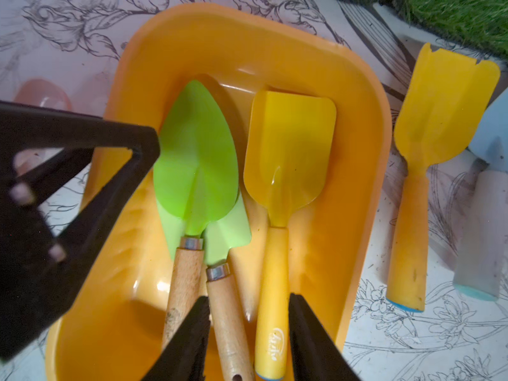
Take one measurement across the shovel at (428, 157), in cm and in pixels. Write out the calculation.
Real size ≈ 18.8 cm
Opposite edges: (388, 283), (462, 55)
Size in pixels = √((462 - 388)² + (283 - 55)²) = 240 px
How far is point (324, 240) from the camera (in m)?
0.16
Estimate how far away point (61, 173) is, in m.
0.12
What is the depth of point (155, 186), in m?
0.17
